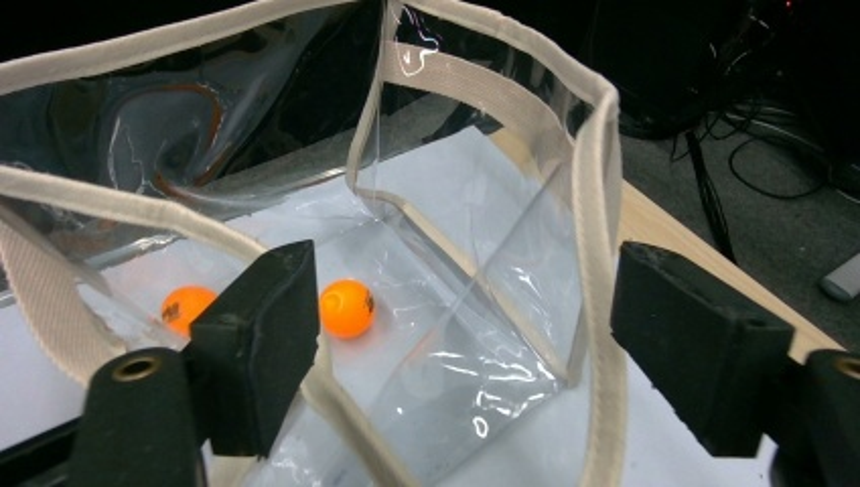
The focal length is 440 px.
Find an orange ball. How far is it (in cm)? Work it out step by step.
Location: (347, 307)
Edges: (346, 281), (346, 337)
Apparent size = 337 − 281 = 56 px
True size ≈ 3.9 cm
Depth = focal length × true size ÷ apparent size = 440 × 3.9 ÷ 56 = 30.6 cm
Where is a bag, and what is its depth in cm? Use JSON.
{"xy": [390, 130], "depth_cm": 32.7}
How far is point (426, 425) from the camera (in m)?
0.279
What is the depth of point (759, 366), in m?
0.067
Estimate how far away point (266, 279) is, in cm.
8.0
